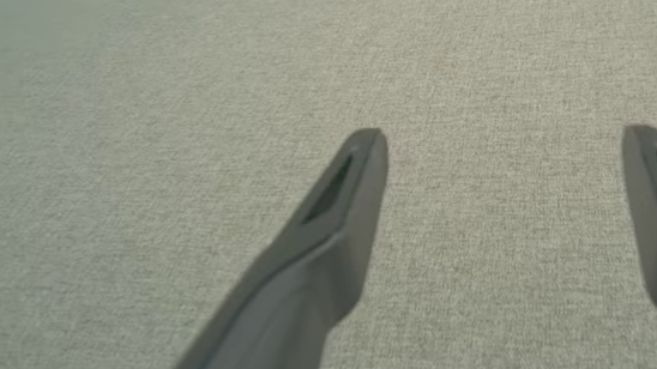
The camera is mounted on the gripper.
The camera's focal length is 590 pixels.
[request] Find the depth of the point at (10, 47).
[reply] 0.496 m.
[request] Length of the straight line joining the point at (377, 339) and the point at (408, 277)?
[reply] 0.024 m.
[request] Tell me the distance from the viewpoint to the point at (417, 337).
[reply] 0.203 m.
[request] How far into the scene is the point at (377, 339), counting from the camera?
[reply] 0.208 m.
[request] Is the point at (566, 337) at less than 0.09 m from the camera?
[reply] No.
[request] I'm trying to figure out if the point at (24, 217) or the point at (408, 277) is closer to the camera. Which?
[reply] The point at (408, 277).
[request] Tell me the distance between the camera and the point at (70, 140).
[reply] 0.357 m.
